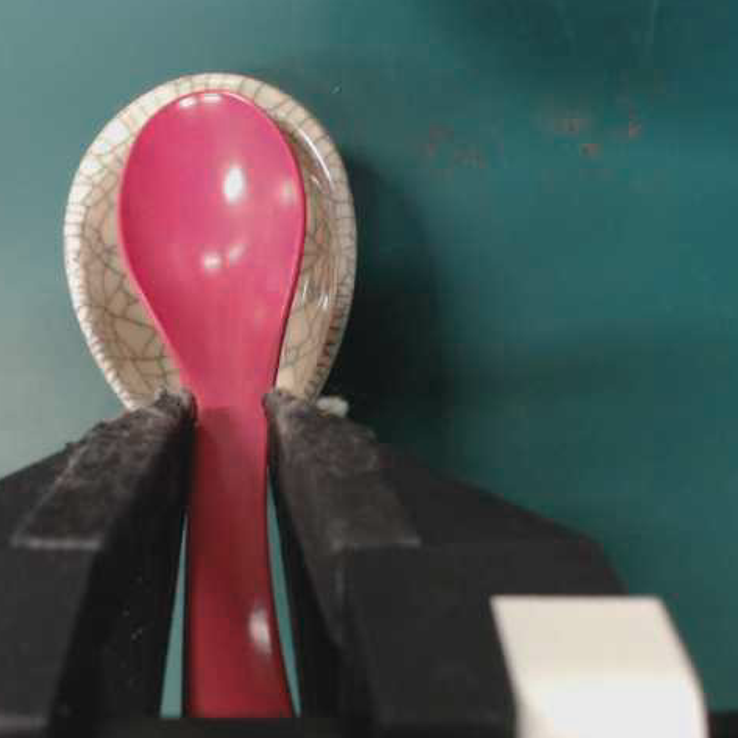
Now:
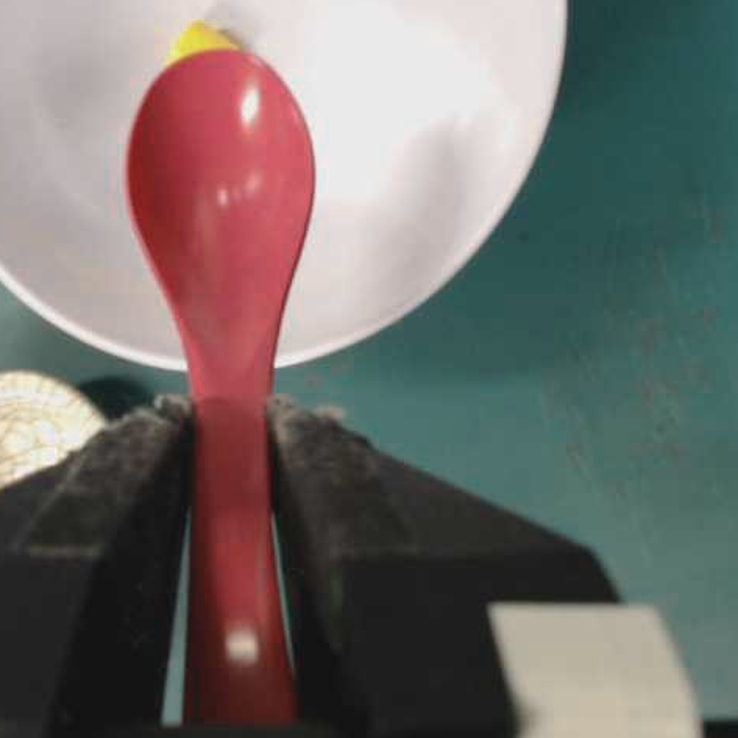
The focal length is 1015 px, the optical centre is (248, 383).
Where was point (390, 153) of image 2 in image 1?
out of view
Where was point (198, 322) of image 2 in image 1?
moved
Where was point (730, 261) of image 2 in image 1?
out of view
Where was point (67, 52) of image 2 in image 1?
out of view
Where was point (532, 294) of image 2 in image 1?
out of view
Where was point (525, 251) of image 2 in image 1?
out of view
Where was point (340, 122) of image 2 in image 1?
out of view
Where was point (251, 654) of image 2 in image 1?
moved
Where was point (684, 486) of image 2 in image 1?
out of view
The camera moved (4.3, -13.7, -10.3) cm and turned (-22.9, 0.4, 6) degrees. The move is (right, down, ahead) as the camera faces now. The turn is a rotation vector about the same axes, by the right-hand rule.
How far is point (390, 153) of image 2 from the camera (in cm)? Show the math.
Same point in image 1: out of view, so can't triangulate
Depth ≈ 25.9 cm
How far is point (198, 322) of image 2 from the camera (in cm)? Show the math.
Same point in image 1: it moved, so can't triangulate
Depth ≈ 16.8 cm
